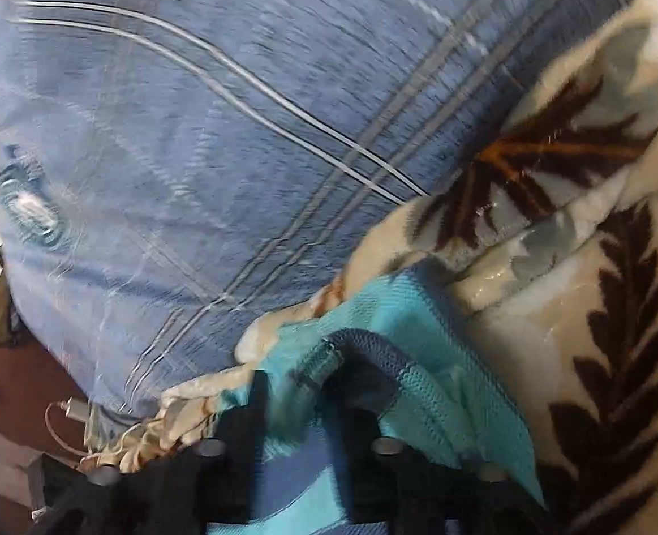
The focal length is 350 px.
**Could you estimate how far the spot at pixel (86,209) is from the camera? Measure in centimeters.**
About 22.8 cm

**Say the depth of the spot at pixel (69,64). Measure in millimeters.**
About 145 mm

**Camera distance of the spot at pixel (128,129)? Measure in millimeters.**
About 174 mm

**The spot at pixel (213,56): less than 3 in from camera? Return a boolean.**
False

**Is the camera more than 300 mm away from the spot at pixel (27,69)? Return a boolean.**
False

